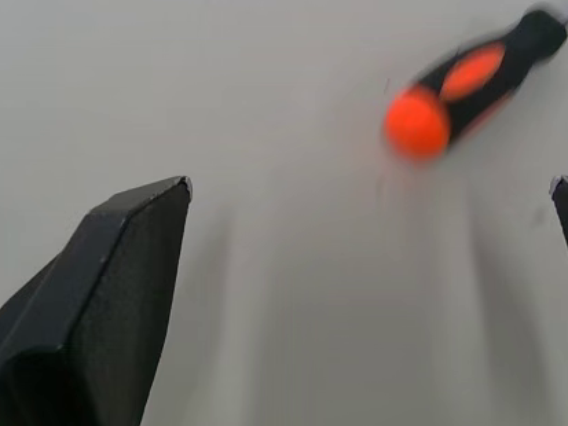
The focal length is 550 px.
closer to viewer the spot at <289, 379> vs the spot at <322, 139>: spot at <289, 379>
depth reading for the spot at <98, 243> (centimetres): 7
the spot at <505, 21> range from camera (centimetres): 19
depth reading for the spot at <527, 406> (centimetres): 13
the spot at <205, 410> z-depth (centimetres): 13
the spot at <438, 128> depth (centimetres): 16
